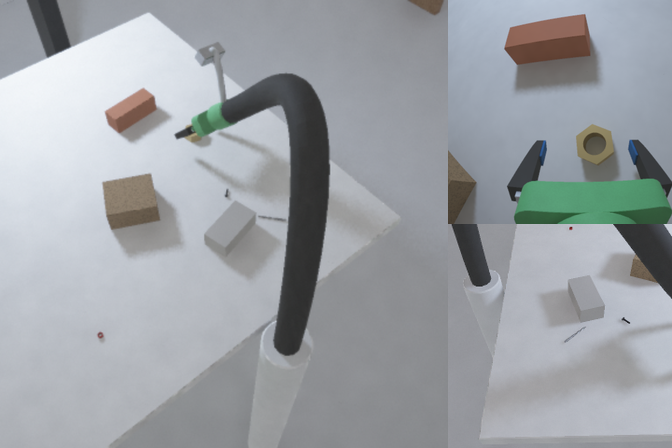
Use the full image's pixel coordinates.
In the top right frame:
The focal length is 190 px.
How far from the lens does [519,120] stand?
0.849ft

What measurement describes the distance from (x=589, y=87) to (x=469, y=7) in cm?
40.4

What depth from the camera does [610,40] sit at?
0.866ft

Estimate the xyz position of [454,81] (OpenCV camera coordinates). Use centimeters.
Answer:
(-19.9, -5.4, 32.6)

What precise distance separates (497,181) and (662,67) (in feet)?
0.88

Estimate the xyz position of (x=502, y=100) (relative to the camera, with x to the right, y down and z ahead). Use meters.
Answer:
(-0.086, -0.017, 0.279)

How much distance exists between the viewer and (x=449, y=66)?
34.9cm

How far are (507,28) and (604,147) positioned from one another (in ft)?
0.90

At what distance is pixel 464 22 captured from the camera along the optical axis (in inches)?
15.54

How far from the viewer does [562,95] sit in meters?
0.25

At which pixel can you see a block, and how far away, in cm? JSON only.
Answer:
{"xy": [549, 40], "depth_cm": 23.6}

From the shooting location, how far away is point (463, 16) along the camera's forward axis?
41.0cm

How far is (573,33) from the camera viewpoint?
0.751ft

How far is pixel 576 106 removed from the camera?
0.798 ft

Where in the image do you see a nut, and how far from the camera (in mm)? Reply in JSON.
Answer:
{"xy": [590, 134], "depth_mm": 211}
